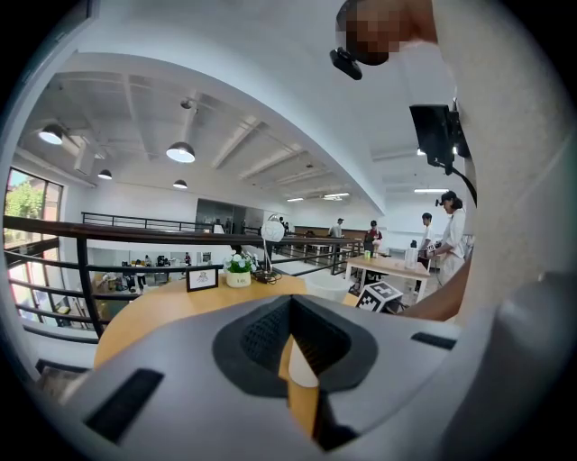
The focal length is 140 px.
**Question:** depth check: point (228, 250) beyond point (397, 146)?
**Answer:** Yes.

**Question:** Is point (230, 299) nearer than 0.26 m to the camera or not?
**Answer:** No.

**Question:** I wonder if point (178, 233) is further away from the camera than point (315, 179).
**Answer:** No.

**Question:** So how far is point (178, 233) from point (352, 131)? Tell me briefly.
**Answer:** approx 3.23 m

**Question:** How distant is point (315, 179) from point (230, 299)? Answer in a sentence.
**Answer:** It's about 5.17 m.

